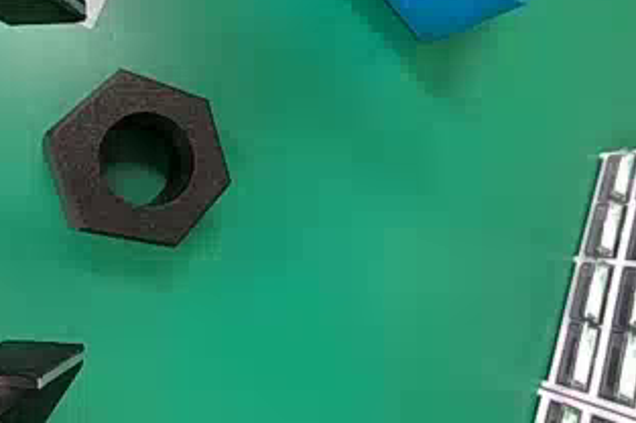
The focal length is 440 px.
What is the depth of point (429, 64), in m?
0.428
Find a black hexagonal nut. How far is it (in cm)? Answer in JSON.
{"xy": [137, 102], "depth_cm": 22.8}
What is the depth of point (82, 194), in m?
0.212
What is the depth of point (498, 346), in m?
0.460
